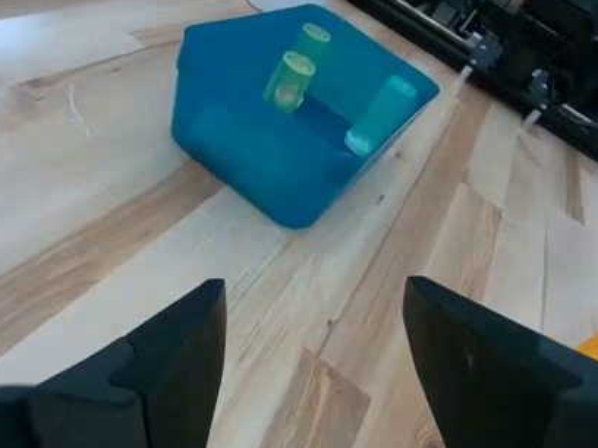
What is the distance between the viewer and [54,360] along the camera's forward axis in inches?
6.93

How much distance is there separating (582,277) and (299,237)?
270mm

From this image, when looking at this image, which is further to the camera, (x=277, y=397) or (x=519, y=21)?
(x=519, y=21)

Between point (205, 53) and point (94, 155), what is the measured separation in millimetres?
84

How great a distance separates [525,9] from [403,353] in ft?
1.809

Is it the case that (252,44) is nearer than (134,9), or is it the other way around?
(252,44)

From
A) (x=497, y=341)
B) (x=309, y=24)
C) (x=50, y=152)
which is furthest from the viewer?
(x=309, y=24)

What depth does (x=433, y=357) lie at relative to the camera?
0.299 feet

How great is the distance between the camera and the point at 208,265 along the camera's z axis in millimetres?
241

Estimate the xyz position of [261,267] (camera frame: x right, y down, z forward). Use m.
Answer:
(-0.020, 0.023, 0.256)

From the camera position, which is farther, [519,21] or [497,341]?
[519,21]

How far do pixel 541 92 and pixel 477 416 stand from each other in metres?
0.688

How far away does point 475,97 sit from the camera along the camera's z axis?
621mm

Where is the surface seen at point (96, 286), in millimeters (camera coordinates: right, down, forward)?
(-89, 27, 205)

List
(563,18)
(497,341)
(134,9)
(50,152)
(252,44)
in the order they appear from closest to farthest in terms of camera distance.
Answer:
(497,341) < (50,152) < (252,44) < (134,9) < (563,18)

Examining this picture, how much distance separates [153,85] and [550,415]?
1.061 ft

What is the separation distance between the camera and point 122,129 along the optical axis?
0.282 metres

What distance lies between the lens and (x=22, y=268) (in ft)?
0.640

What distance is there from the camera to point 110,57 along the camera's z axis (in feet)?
1.075

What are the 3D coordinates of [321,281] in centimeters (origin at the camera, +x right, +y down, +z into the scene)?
(1.2, 3.2, 26.9)

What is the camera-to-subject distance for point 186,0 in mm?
449

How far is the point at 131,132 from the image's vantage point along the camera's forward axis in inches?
11.16

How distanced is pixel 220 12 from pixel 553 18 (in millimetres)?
414
